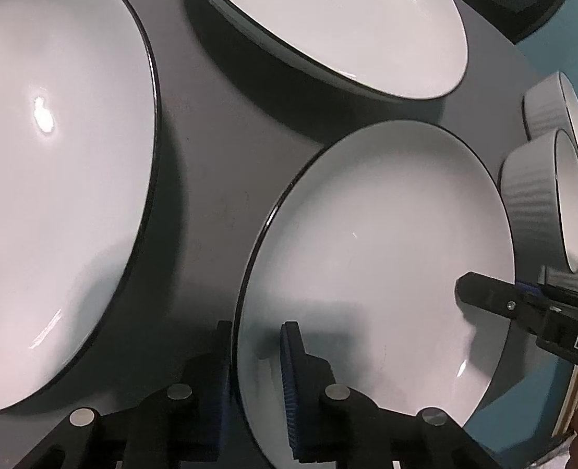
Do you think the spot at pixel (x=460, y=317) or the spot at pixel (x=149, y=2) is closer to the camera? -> the spot at pixel (x=149, y=2)
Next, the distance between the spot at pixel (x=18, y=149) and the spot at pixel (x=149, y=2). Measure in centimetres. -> 9.0 centimetres
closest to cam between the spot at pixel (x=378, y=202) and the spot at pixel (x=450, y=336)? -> the spot at pixel (x=378, y=202)
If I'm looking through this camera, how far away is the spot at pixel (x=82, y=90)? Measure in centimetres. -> 9.4 centimetres
